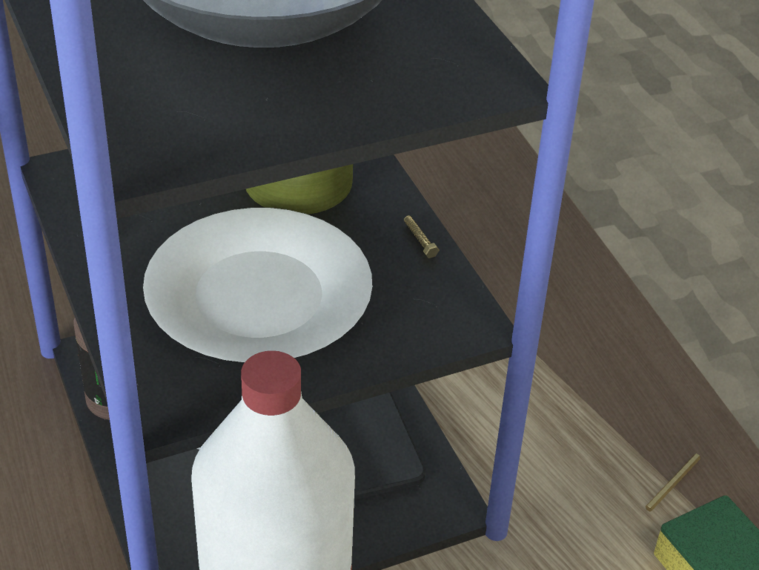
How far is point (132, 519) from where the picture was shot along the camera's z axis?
0.821 metres

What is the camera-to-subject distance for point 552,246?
0.813 metres

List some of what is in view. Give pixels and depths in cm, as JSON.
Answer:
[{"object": "bolt", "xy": [422, 239], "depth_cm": 93.3}]

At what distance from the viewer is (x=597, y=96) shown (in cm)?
257.5

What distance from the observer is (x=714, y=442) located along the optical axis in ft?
3.542

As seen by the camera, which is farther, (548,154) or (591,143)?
(591,143)

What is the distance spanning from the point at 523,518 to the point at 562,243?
31.8 cm

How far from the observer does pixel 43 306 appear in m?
1.080

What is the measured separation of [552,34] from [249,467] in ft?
7.049

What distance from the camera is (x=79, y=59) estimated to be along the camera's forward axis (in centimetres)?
60.2

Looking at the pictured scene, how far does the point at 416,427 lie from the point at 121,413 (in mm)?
354

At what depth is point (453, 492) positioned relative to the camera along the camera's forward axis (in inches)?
40.14

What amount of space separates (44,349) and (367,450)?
11.11 inches

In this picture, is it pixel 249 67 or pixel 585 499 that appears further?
pixel 585 499

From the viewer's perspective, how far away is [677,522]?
3.202 ft

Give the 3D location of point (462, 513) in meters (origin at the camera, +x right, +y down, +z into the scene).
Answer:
(0.060, 0.167, 1.006)

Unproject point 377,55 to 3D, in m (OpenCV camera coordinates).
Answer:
(-0.001, -0.129, 0.774)

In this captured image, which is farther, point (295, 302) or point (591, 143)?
point (591, 143)
